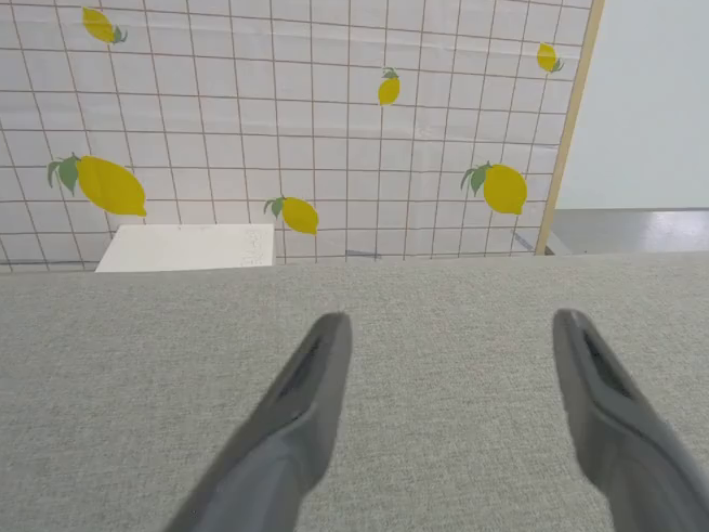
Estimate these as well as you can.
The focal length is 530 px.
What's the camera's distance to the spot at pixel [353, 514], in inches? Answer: The camera is separated from the spot at pixel [353, 514] by 7.4 in.
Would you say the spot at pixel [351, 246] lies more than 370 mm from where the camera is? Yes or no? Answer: yes
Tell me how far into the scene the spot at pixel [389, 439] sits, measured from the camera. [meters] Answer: Along the camera's viewing axis, the spot at pixel [389, 439] is 0.217 m out.
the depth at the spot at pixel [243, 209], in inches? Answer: The camera is separated from the spot at pixel [243, 209] by 33.4 in.
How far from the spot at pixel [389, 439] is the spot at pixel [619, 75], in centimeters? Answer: Between the spot at pixel [619, 75] and the spot at pixel [389, 439], the distance is 101.7 cm.
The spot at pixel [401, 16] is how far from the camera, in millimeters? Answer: The spot at pixel [401, 16] is at a depth of 723 mm.
